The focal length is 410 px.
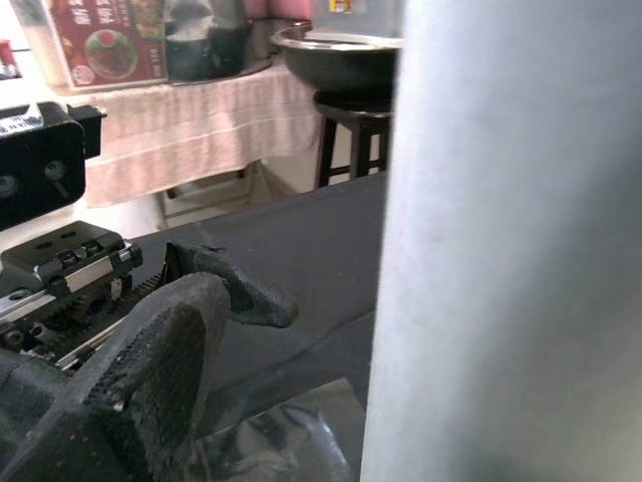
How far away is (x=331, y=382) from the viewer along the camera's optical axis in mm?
215

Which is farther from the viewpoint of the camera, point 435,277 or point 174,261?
point 174,261

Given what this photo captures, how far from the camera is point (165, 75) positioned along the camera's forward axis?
660mm

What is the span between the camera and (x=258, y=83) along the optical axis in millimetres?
743

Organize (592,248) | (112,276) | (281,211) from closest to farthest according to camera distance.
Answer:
(592,248) < (112,276) < (281,211)

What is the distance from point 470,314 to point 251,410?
17.1cm

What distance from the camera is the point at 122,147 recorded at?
0.658m

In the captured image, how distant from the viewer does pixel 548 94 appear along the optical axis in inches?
1.91

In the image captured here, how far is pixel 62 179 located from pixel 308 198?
22.7 cm

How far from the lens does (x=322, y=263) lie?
0.293 m

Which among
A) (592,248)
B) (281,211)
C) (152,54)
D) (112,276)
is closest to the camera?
(592,248)

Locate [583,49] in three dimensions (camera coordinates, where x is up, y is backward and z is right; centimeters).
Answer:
(2.1, -4.6, 3.0)

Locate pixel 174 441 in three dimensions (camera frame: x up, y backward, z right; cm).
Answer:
(-3.4, -6.6, -2.4)

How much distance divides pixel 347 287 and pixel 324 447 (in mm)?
108

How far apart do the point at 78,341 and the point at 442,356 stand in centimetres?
15.9

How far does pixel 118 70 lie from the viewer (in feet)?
2.040

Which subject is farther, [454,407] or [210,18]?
[210,18]

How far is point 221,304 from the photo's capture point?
0.296 feet

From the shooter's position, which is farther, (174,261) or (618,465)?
(174,261)

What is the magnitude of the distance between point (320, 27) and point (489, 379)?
716 millimetres

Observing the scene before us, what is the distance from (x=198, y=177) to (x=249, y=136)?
0.125 meters

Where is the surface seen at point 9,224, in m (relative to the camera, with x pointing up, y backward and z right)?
(0.004, -0.154, -0.119)

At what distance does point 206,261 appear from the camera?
16.5cm
